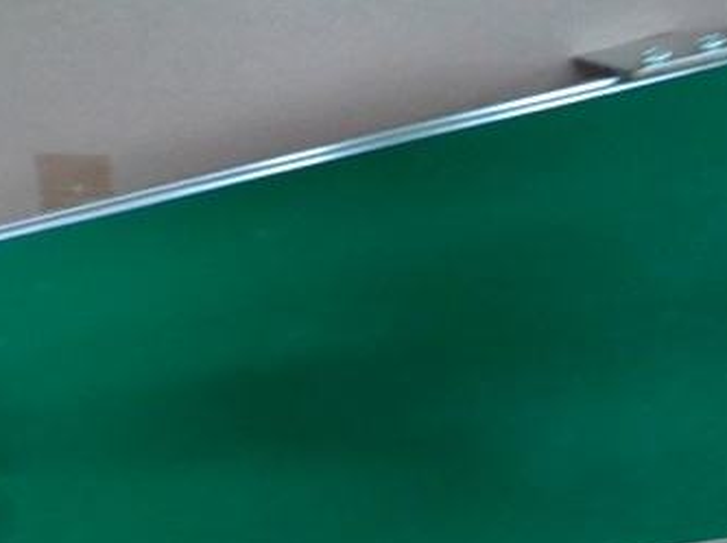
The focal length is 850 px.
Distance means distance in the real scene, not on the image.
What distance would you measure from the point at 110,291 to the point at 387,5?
135 millimetres

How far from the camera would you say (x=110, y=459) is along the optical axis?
0.897 ft

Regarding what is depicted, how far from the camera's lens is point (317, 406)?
264 mm

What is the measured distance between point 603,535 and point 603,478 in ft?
0.07

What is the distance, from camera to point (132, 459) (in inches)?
10.75

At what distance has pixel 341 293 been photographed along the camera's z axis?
0.25 meters

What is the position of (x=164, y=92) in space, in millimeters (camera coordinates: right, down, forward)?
(-72, -65, 306)

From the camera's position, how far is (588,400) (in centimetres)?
25.9

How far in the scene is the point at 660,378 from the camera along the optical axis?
0.26 m

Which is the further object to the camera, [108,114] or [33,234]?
[108,114]

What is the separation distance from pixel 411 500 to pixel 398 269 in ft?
0.26

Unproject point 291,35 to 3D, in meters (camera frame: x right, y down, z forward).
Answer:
(-0.026, -0.082, 0.298)

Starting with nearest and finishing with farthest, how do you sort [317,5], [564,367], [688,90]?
[688,90] → [564,367] → [317,5]

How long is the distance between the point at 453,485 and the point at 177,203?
0.12m

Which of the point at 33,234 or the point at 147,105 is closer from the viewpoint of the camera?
the point at 33,234

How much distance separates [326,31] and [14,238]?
0.13m

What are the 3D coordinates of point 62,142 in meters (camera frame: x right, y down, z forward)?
(-0.113, -0.048, 0.314)

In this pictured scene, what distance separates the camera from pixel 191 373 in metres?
0.26

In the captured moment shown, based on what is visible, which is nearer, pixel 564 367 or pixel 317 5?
pixel 564 367

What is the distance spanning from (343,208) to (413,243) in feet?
0.07

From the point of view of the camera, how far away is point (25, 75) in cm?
30.6

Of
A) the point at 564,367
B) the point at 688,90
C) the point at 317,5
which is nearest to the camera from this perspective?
the point at 688,90

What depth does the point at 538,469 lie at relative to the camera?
0.877 ft
